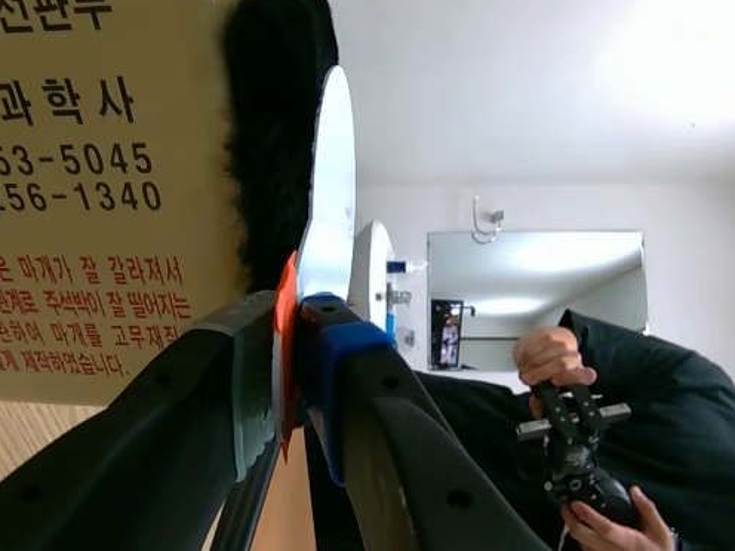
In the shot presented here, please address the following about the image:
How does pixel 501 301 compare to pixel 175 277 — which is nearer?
pixel 175 277

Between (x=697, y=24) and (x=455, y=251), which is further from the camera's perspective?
(x=455, y=251)

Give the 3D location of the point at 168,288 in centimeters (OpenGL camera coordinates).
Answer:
(-4.3, -0.3, -12.4)

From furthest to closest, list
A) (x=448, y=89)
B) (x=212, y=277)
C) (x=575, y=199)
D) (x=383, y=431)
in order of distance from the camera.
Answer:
(x=575, y=199)
(x=448, y=89)
(x=212, y=277)
(x=383, y=431)

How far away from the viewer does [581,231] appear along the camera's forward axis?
7.774ft

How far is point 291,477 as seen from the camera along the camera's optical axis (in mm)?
638

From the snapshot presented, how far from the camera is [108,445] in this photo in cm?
6.6

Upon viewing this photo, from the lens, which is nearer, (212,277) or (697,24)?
(212,277)

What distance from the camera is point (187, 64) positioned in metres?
0.099

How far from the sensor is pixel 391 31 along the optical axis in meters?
1.529

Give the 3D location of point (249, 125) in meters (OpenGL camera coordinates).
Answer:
(-0.022, 0.028, -0.108)

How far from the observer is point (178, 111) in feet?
0.338

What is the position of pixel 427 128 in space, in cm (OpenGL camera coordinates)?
(20.6, 50.7, -203.0)

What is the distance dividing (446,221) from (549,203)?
0.419 m

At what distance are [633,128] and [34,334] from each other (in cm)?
211.2

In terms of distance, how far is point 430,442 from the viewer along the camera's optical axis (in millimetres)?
74

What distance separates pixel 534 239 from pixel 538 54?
0.959 m

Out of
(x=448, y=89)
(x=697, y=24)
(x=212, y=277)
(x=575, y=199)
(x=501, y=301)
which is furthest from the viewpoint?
(x=501, y=301)

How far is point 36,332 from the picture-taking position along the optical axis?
5.39 inches

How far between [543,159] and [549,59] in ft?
2.065

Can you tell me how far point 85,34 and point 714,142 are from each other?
231.4cm

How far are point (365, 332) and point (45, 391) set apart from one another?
99 millimetres

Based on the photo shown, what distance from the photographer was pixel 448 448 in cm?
7.3
